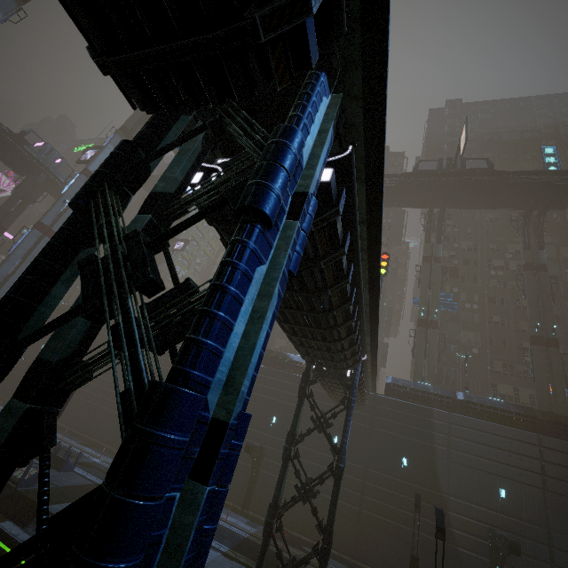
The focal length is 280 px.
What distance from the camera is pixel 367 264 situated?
930 cm

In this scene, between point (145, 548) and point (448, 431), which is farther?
point (448, 431)

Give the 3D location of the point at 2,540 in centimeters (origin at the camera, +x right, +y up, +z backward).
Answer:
(-1211, -1104, -1220)

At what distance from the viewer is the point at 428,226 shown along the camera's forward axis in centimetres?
3834

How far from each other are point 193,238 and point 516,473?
7137 cm

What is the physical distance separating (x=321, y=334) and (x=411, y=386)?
65.9 ft

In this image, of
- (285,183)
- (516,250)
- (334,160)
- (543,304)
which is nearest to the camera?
(285,183)

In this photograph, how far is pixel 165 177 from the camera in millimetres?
5121

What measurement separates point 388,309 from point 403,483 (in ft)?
86.4

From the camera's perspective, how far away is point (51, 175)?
1700 inches

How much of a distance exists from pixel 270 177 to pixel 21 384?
3.94 metres

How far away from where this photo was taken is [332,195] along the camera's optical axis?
5418 millimetres

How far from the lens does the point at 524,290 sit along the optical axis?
3183 cm

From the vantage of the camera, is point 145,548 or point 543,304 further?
point 543,304

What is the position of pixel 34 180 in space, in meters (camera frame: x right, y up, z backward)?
(-35.13, 14.54, -39.94)

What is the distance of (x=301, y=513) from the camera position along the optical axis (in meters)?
23.3

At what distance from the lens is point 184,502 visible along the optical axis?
2.39 metres

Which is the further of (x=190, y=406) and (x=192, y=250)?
(x=192, y=250)

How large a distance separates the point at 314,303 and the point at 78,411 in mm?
38528

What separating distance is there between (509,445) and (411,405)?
7.16 meters

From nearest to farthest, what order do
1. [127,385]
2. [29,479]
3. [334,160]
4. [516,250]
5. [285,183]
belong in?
[127,385] < [285,183] < [334,160] < [29,479] < [516,250]

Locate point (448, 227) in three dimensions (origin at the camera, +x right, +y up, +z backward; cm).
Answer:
(2543, 871, -4388)

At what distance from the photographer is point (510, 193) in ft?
110
